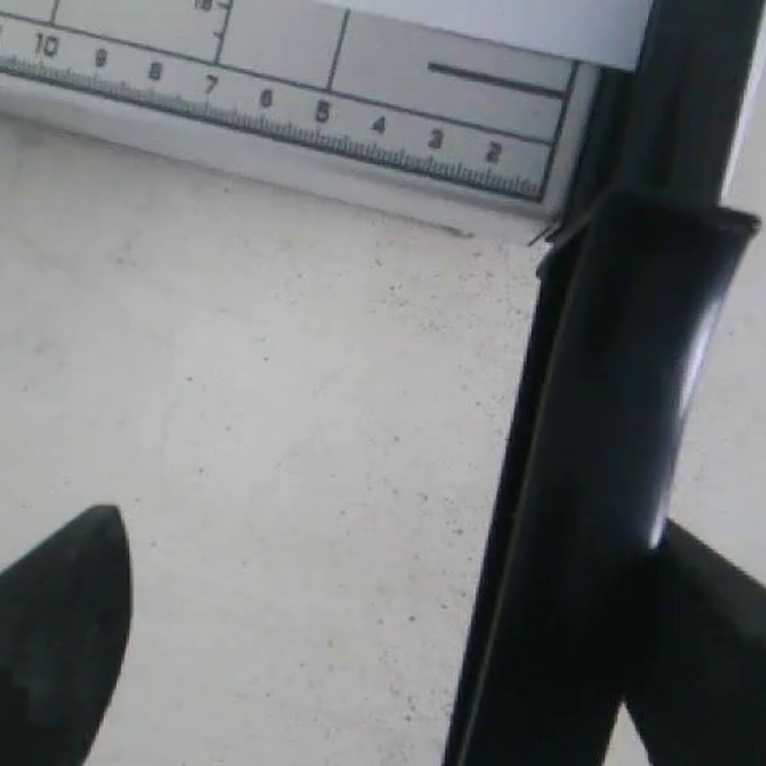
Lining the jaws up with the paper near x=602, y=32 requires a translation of 0.039 m to the right and 0.075 m up.
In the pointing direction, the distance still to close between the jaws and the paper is 0.039 m.
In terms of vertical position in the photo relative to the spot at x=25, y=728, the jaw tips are further up.
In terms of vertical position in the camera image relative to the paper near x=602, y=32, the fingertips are further down.
